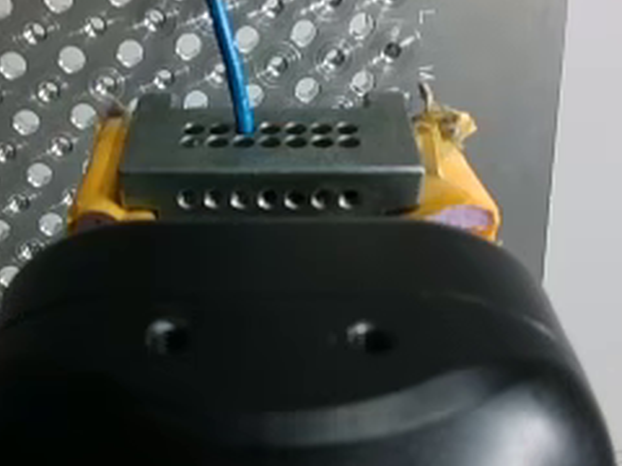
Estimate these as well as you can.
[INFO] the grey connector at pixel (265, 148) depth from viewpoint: 12.6 cm
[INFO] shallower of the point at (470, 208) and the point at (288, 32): the point at (470, 208)
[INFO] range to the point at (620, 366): 130.0 cm
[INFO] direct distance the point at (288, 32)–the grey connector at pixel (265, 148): 15.5 cm
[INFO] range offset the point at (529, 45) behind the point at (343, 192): 16.3 cm
